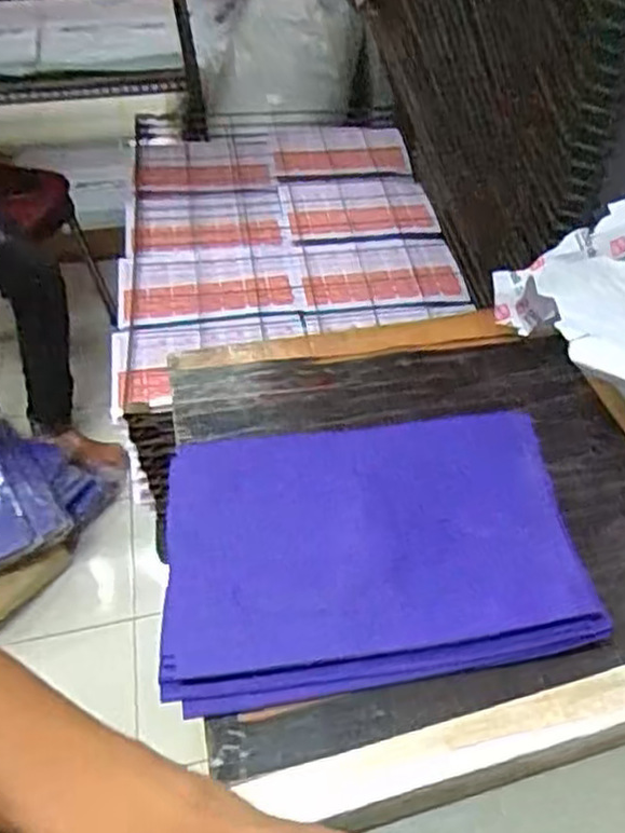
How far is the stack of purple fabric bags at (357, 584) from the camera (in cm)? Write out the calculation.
Opposite edges: (157, 676), (602, 603)
True size ≈ 41.3 cm
Apparent size = √((602 - 157)² + (676 - 603)²) = 451 px
Focal length ≈ 790 px
Distance = focal length × true size / apparent size = 790 × 41.3 / 451 = 72.3 cm
